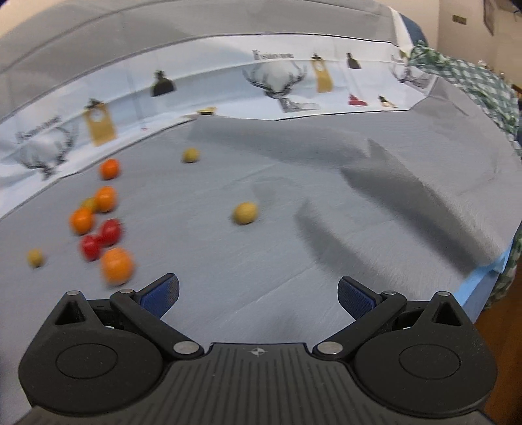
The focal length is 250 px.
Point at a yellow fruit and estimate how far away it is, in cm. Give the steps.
Location: (245, 213)
Edges: (233, 213), (257, 213)
Size in the image = 257 - 233 = 24 px
Real size ≈ 3.0 cm
Depth = focal length × real size / size in the image = 250 × 3.0 / 24 = 31.2 cm
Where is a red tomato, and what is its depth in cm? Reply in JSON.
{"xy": [89, 245], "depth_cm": 24.9}
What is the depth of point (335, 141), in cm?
36.8
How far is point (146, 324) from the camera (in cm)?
6.6
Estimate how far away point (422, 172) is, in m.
0.278
